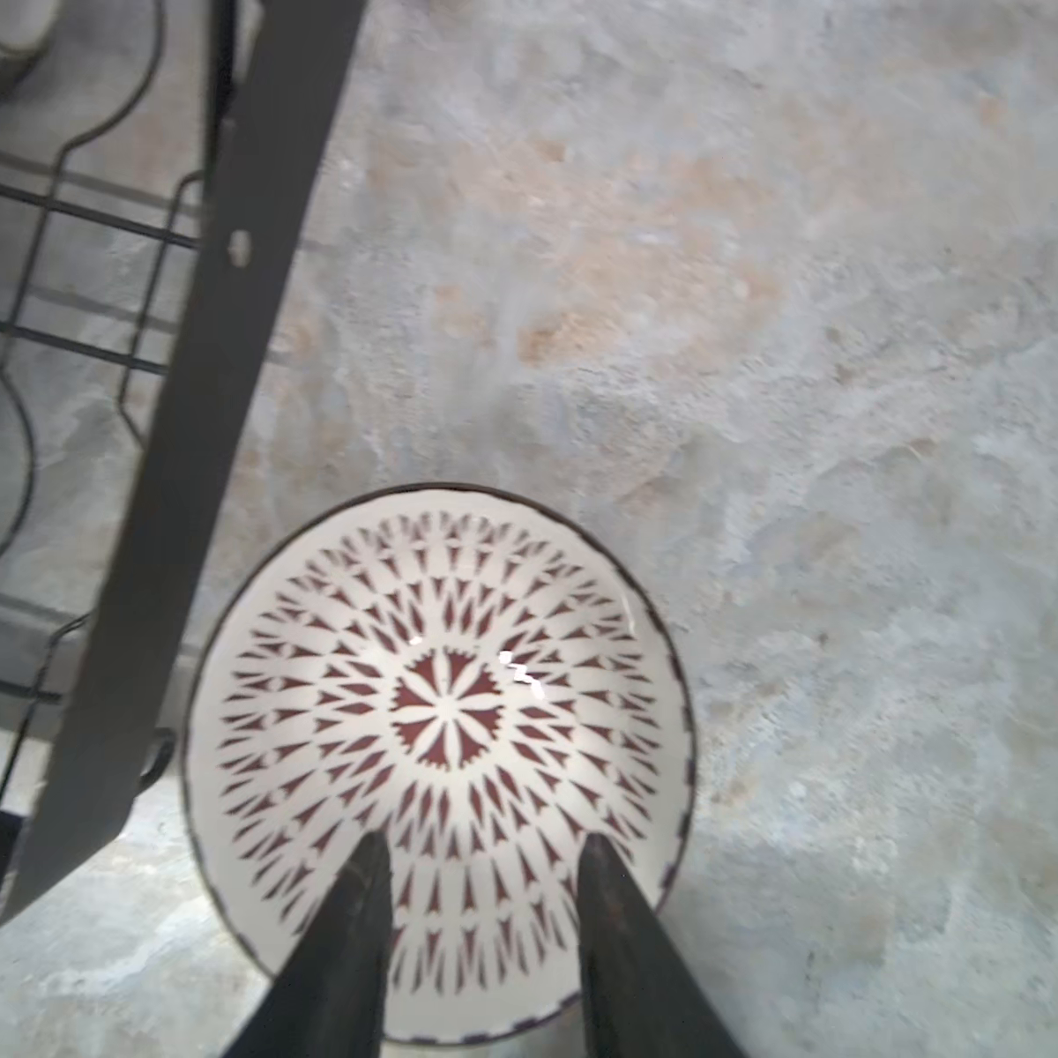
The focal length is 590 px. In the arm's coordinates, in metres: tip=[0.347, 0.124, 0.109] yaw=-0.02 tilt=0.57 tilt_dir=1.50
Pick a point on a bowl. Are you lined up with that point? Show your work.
Bowl: pixel (441, 733)
Where the gripper would land: (484, 741)
Error right in the picture ~ -0.013 m
Error up in the picture ~ 0.002 m
Picture right, in the arm's axes = (cos(yaw), sin(yaw)) = (cos(-0.02), sin(-0.02)) = (1.000, -0.020)
Picture up, in the arm's axes = (-sin(yaw), cos(yaw)) = (0.020, 1.000)
Move = error right * picture right + error up * picture up = -0.013 * (1.000, -0.020) + 0.002 * (0.020, 1.000) = (-0.013, 0.002) m
New position = tip + move = (0.347, 0.124) + (-0.013, 0.002) = (0.334, 0.126) m
Length of the move = sqrt((-0.013)**2 + 0.002**2) = 0.013 m
Lined up (within 0.02 m)? 0.013 < 0.02, so yes
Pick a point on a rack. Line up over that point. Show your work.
Rack: pixel (194, 458)
Where the gripper would land: (484, 741)
Error right in the picture ~ -0.077 m
Error up in the picture ~ 0.073 m
Picture right, in the arm's axes = (cos(yaw), sin(yaw)) = (cos(-0.02), sin(-0.02)) = (1.000, -0.020)
Picture up, in the arm's axes = (-sin(yaw), cos(yaw)) = (0.020, 1.000)
Move = error right * picture right + error up * picture up = -0.077 * (1.000, -0.020) + 0.073 * (0.020, 1.000) = (-0.076, 0.075) m
New position = tip + move = (0.347, 0.124) + (-0.076, 0.075) = (0.271, 0.199) m
Length of the move = sqrt((-0.076)**2 + 0.075**2) = 0.107 m
Lined up before the move (within 0.02 m)? 0.107 >= 0.02, so no
